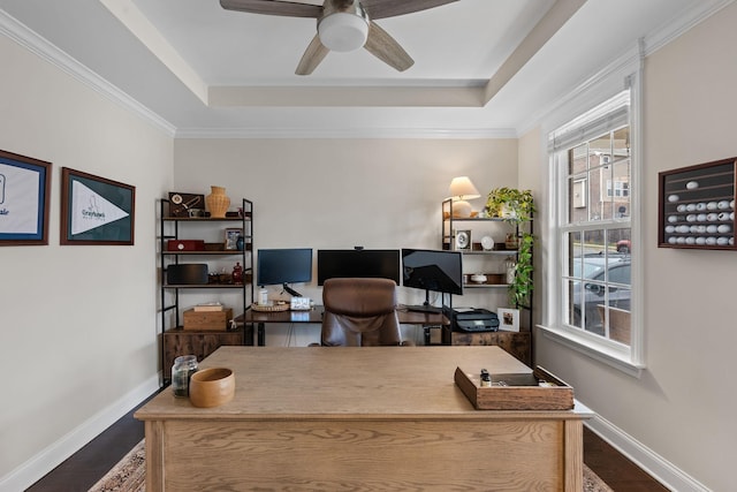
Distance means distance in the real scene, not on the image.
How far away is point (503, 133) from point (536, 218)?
1.01m

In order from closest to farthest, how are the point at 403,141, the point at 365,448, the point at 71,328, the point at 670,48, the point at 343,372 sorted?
the point at 365,448 → the point at 343,372 → the point at 670,48 → the point at 71,328 → the point at 403,141

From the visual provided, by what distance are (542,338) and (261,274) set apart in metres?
2.74

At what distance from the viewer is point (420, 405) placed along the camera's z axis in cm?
128

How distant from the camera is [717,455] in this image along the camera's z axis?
1.71 meters

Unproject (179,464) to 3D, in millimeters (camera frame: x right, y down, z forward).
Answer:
(-659, 761, 1216)

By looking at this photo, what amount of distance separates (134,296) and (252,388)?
2.25 metres

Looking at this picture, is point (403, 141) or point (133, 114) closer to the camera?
point (133, 114)

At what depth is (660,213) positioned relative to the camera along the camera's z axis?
1.95 meters

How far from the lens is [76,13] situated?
182 centimetres

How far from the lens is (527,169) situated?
355 cm

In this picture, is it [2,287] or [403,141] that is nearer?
[2,287]

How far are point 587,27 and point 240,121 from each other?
2.94m

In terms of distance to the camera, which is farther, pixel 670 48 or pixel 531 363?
pixel 531 363

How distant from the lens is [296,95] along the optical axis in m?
3.18

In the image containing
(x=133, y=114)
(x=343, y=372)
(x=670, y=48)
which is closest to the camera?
(x=343, y=372)

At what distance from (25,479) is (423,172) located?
3737 mm

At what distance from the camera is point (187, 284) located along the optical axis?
3375 mm

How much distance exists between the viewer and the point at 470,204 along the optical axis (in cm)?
376

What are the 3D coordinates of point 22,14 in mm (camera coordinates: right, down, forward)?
(-1811, -1211, 1829)

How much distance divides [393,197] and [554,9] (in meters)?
2.08

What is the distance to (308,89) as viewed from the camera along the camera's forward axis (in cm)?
317

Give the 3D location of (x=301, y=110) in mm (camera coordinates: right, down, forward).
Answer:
(-618, -1247, 3209)
